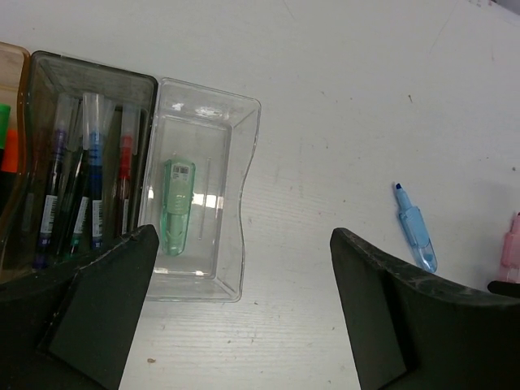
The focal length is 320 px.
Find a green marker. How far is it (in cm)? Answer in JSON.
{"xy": [179, 170], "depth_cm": 28.3}
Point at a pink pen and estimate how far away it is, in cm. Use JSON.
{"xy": [509, 262], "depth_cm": 42.9}
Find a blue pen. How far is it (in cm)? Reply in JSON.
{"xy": [410, 218], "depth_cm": 37.0}
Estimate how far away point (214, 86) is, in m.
0.311
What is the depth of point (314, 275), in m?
0.337
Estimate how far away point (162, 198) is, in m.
0.286
